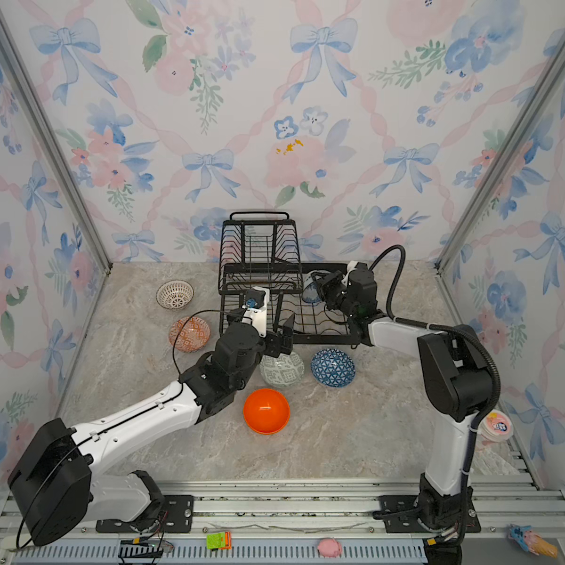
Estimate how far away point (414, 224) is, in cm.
113.5
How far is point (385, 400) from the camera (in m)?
0.92
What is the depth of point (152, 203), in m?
1.07
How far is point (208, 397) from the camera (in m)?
0.55
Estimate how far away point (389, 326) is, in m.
0.70
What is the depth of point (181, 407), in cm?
53.0
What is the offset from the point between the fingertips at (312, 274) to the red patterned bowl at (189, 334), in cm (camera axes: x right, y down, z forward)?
-35.5, 17.2, 4.8
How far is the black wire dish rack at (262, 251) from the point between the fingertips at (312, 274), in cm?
15.6
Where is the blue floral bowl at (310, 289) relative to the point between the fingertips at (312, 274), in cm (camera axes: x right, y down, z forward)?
-0.7, 4.4, -1.0
